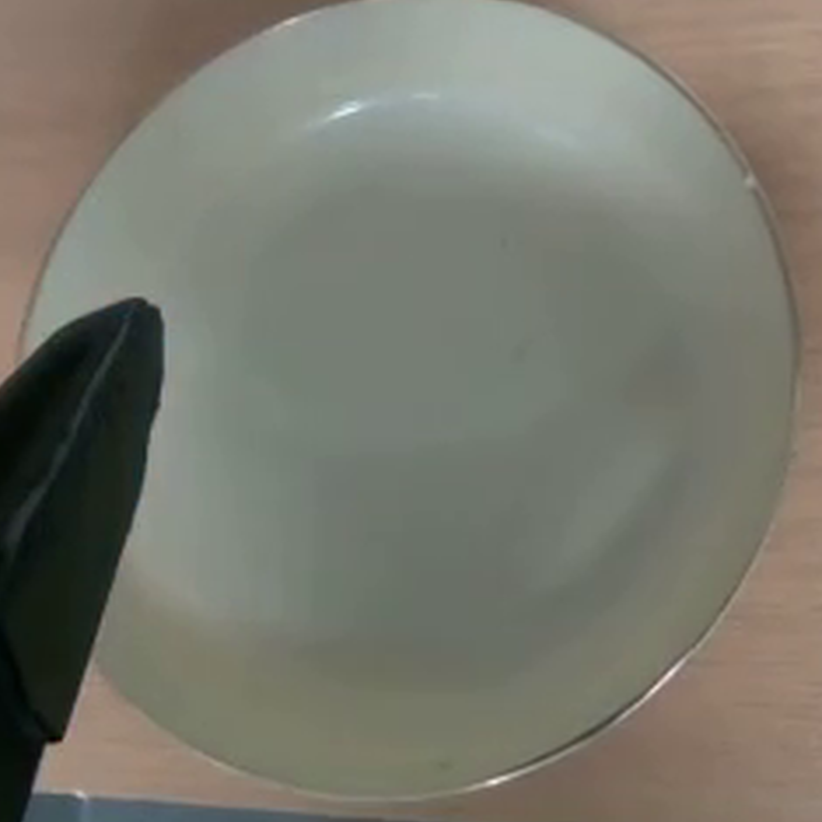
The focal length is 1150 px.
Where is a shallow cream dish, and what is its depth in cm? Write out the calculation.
Pixel: (421, 393)
Edges: (332, 5), (514, 778)
Apparent span = √((514 - 332)² + (778 - 5)²) = 794 px
Real span ≈ 15.7 cm
Depth = focal length · real span / apparent span = 1150 · 15.7 / 794 = 22.7 cm
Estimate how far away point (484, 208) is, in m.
0.238
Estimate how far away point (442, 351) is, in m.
0.231
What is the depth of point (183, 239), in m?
0.250
